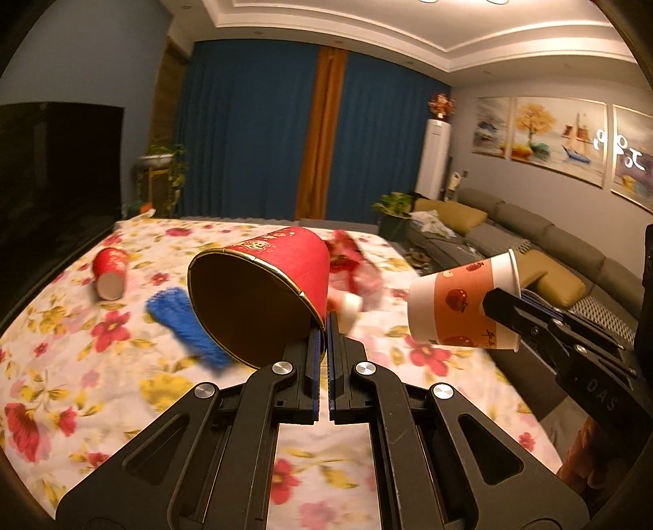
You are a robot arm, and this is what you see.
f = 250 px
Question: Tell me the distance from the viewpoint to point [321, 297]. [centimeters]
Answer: Its depth is about 11.6 cm.

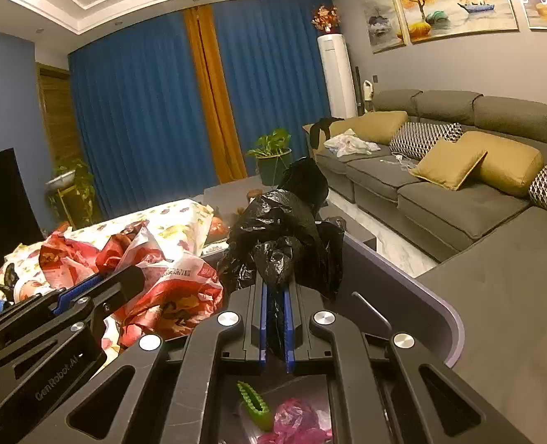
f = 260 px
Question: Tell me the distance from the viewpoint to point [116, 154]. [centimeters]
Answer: Its depth is about 266.3 cm.

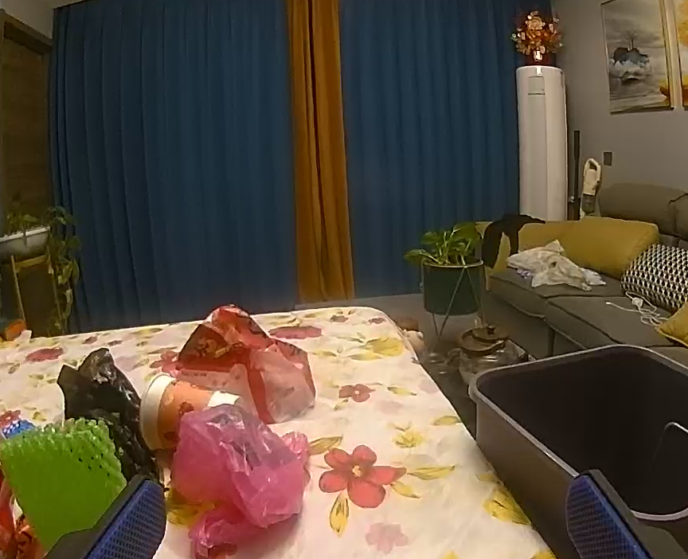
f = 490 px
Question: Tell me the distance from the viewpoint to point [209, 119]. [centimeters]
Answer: Its depth is about 305.6 cm.

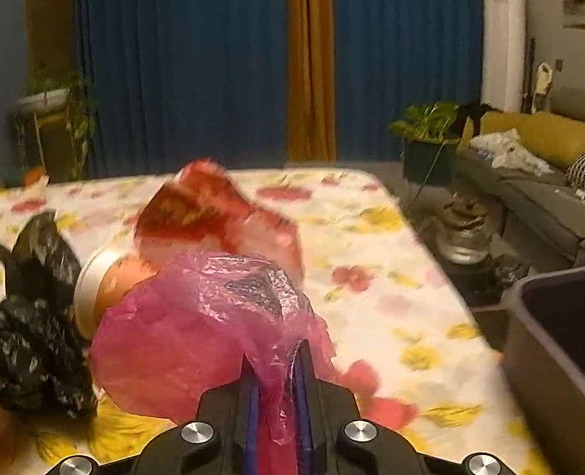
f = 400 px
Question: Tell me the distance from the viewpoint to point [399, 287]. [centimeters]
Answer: Its depth is about 33.6 cm.

